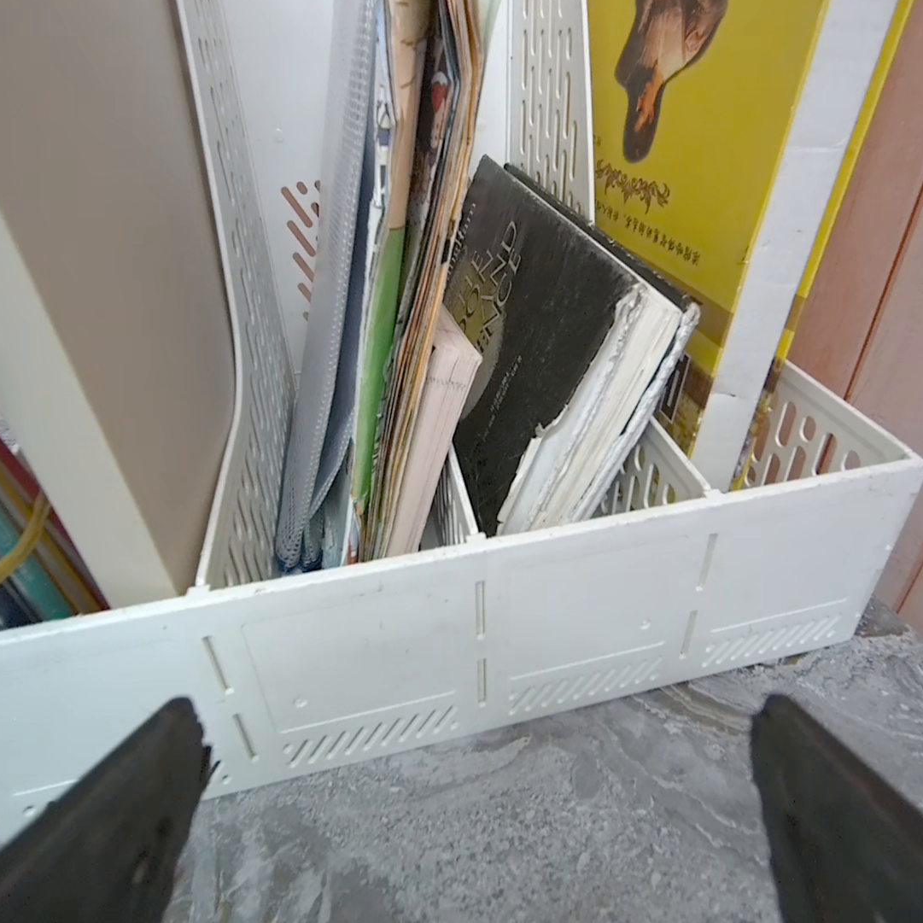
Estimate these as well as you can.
Fingertips: closer than 4 centimetres to the white file organizer at (358,662)?
=> No
